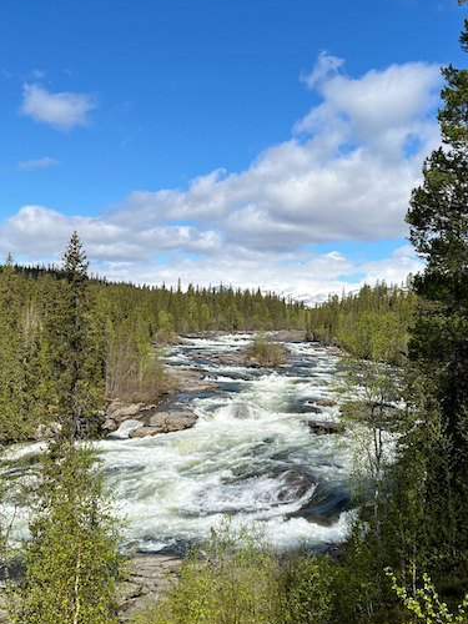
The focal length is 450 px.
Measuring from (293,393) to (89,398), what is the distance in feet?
114

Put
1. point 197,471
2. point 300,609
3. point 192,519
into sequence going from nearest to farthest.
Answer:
point 300,609 → point 192,519 → point 197,471

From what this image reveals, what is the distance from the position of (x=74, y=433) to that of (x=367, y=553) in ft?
53.0

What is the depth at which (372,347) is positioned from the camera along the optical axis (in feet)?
50.2

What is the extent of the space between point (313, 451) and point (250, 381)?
31.7 meters

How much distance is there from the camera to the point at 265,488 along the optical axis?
92.7ft

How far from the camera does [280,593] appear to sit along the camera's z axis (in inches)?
623

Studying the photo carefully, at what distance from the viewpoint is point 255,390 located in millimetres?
58505

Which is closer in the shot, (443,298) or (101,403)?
(443,298)

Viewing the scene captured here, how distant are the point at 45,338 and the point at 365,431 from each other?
1958cm

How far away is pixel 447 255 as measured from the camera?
416 inches

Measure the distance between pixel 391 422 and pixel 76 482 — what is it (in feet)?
33.1

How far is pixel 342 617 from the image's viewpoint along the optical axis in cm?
1535

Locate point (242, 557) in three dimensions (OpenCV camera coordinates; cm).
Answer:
(31, 842, 1475)

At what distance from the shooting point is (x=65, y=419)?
80.7 ft

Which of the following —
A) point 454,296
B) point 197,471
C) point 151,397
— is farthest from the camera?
point 151,397

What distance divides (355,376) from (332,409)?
31227 millimetres

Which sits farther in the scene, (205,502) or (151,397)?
(151,397)

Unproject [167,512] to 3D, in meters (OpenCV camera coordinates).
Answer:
(-3.90, 12.00, 26.21)

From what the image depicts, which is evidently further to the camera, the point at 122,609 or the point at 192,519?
the point at 192,519

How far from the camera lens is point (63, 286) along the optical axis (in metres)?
27.1

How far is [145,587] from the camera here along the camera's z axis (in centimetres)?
1800

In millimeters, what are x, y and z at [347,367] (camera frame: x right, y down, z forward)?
(4128, 2044, 15749)
